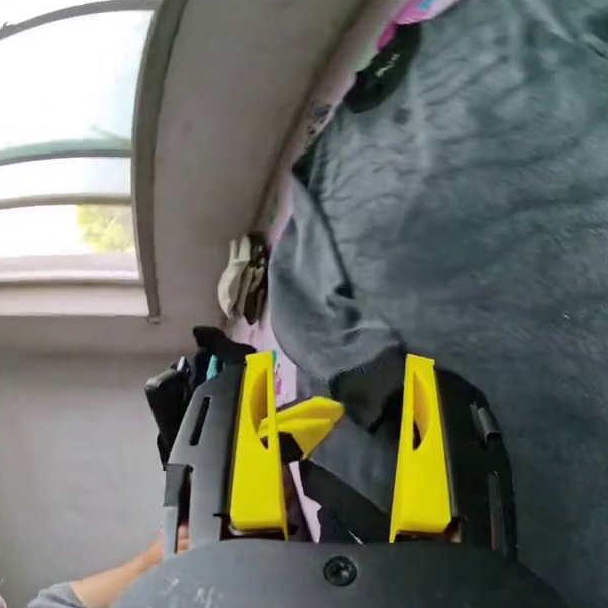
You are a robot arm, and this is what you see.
Query: What distance is the spot at pixel (x=378, y=301) from the camera at in cm? Answer in a sentence.
Result: That's 34.2 cm.
Query: What's the depth of the spot at pixel (x=557, y=440) in this frame in cm? Tell me briefly.
Result: 13.1 cm or so.
Query: Estimate the real-world distance between the spot at pixel (x=472, y=154) and the spot at pixel (x=569, y=304). Use cm. Tell me briefly.
Result: About 17.1 cm, straight-line.
Query: Depth ordering question: the spot at pixel (x=569, y=304) in front of the spot at pixel (x=475, y=537) relative to the camera? (yes/no)
Result: No
